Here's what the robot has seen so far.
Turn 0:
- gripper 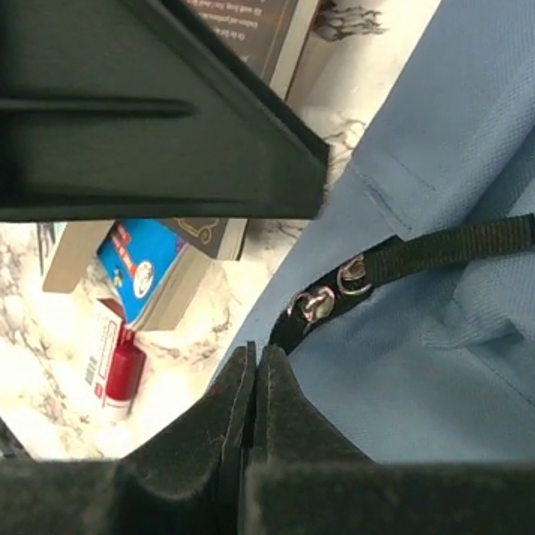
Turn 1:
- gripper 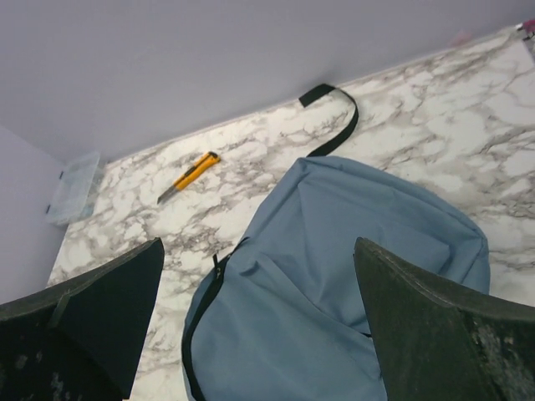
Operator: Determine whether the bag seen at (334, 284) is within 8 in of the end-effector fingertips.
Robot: no
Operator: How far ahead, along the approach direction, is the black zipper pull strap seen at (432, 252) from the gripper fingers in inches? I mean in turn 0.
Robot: 1.0
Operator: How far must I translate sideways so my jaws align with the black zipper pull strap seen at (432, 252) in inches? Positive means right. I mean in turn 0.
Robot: 1.8
